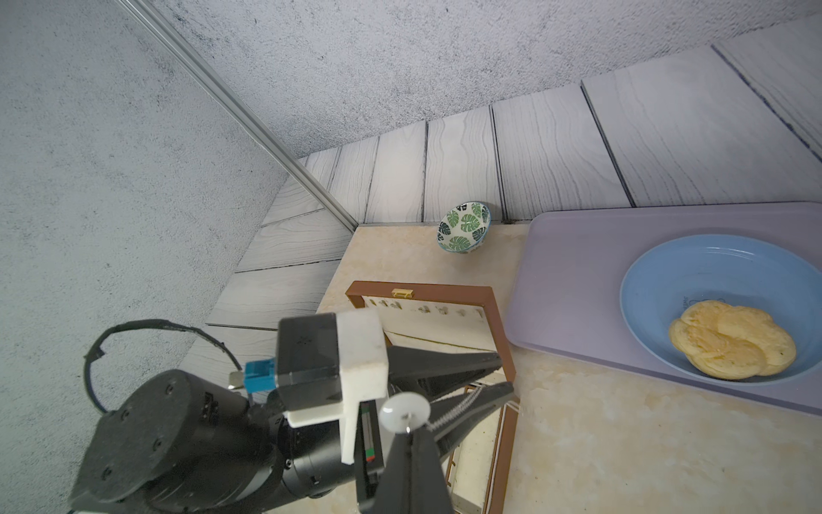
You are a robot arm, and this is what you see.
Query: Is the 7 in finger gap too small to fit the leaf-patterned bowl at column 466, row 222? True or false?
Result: false
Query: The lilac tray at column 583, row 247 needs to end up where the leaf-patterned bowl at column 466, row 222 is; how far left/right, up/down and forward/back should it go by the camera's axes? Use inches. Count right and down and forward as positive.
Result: -7.1, -2.6, +5.9
